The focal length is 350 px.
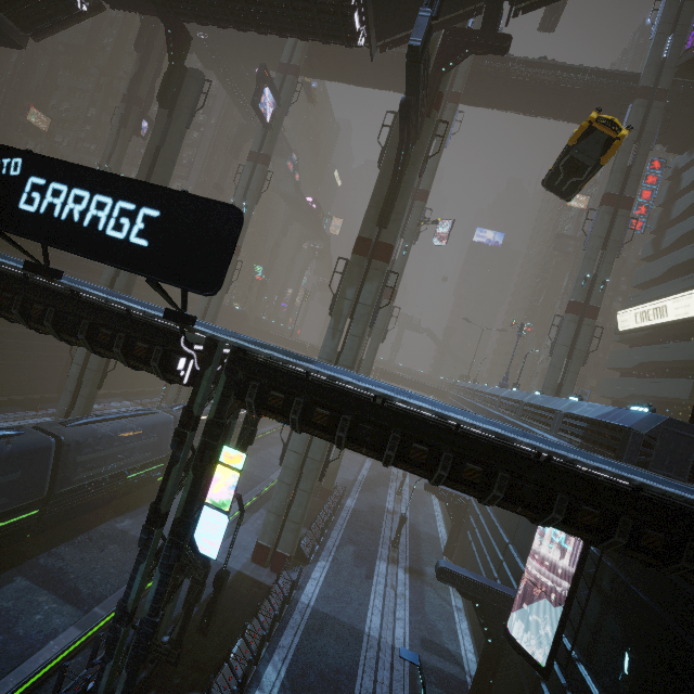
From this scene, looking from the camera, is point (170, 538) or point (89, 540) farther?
point (89, 540)

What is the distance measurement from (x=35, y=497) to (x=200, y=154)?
5668 cm

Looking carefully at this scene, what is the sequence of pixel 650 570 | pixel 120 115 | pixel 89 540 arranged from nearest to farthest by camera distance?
1. pixel 650 570
2. pixel 89 540
3. pixel 120 115

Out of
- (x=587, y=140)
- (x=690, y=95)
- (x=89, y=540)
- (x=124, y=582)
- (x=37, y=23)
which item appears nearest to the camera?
(x=587, y=140)

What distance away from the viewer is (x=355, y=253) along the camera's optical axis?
64.1 feet

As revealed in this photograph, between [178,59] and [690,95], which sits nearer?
[178,59]

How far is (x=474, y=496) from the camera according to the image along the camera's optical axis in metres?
9.04

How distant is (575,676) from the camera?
10.6m

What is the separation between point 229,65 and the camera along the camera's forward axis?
41.9 metres

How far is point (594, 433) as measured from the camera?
14.9m

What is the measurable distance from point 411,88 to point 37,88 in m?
81.4

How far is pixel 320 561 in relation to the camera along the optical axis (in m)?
21.4

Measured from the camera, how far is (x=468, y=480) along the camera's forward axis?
28.4 ft

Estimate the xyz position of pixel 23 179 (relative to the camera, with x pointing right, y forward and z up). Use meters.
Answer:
(-7.88, 8.45, 4.08)

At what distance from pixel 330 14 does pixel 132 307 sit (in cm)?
1745

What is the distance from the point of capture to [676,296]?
28.1m

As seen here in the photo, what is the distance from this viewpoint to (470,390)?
44125 mm

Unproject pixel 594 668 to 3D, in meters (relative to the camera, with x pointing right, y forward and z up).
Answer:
(7.30, 10.22, -9.47)

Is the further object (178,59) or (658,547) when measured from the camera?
(178,59)

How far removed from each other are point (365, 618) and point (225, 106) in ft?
227

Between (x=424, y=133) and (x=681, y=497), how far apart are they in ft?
64.2

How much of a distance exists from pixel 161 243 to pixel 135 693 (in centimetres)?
1437

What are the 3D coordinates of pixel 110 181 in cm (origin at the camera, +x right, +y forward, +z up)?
(-546, 800, 381)
